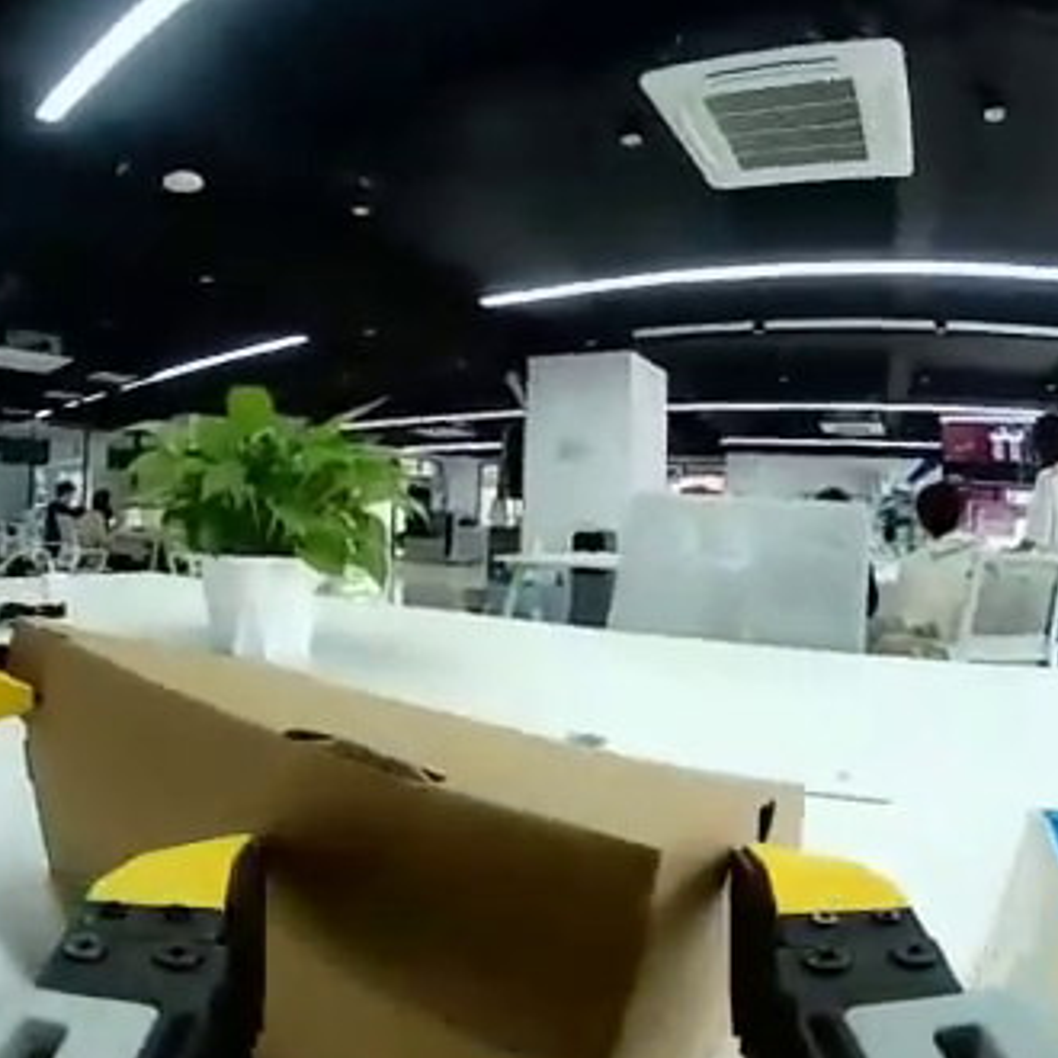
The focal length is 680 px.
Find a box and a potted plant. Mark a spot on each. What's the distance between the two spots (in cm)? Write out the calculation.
Box: at (495, 1014), depth: about 9.1 cm
Potted plant: at (274, 495), depth: about 75.6 cm
Gap across the image: about 27.4 cm
Depth gap = 75.6 - 9.1 = 66.5 cm
Total distance = sqrt(gap across the image^2 + depth gap^2) = sqrt(27.4^2 + 66.5^2) = 71.9 cm
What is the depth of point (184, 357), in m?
5.339
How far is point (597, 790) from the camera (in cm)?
11.3
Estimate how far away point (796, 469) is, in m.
5.314
